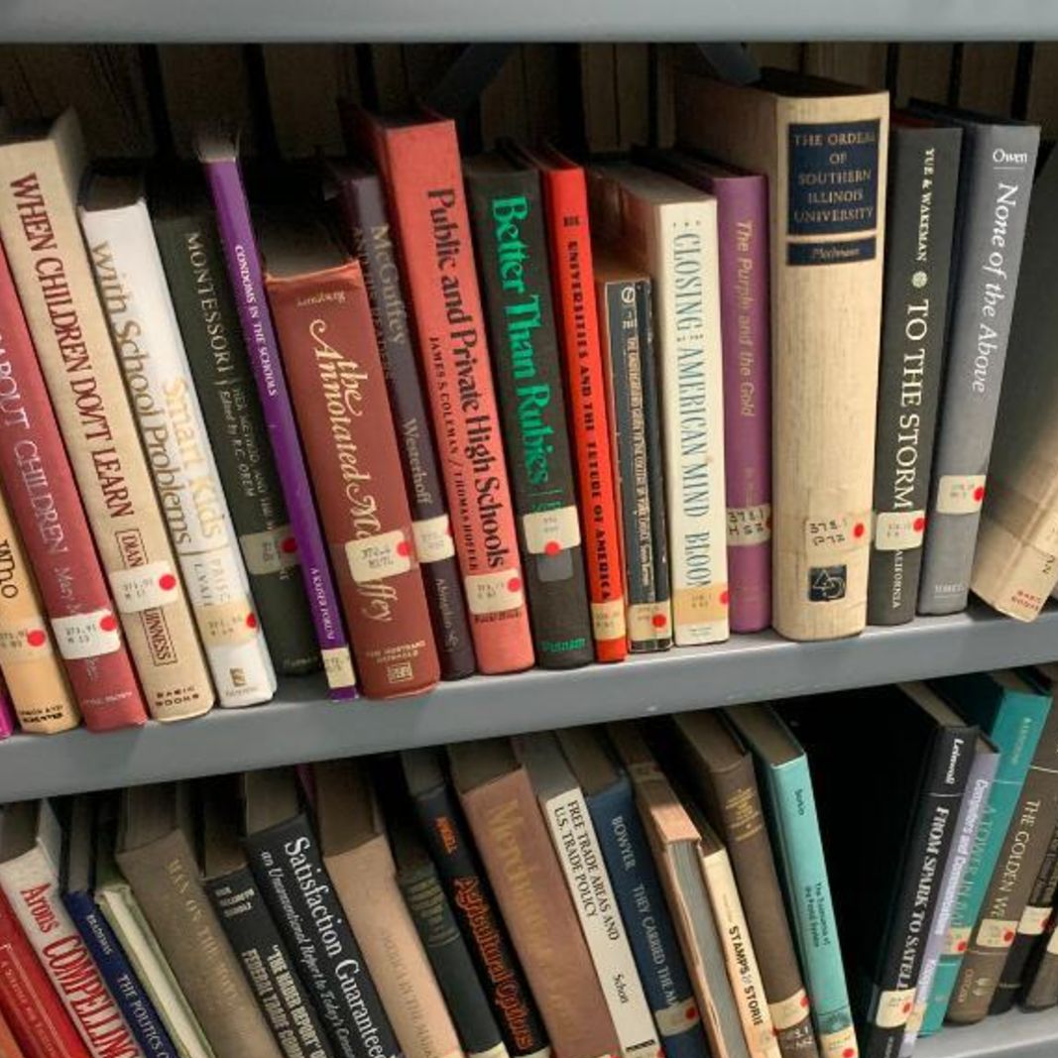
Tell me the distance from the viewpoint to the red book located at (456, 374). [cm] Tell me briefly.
It's about 76.3 centimeters away.
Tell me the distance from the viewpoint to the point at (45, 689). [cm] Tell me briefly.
It's about 77.9 centimeters away.
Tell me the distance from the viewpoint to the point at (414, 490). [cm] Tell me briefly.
It's about 78.1 centimeters away.
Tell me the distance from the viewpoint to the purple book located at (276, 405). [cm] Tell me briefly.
It's about 74.7 centimeters away.
